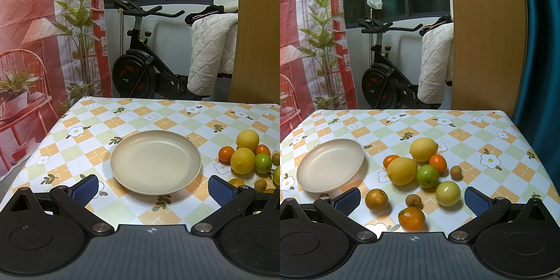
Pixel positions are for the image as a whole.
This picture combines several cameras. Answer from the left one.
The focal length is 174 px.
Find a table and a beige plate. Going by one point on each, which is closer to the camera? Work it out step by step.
Table: at (133, 118), depth ≈ 55.6 cm
Beige plate: at (133, 178), depth ≈ 35.1 cm
Depths: 35.1 < 55.6
Closer: beige plate
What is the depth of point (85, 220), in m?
0.064
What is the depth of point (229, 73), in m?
0.888
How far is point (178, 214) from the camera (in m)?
0.286
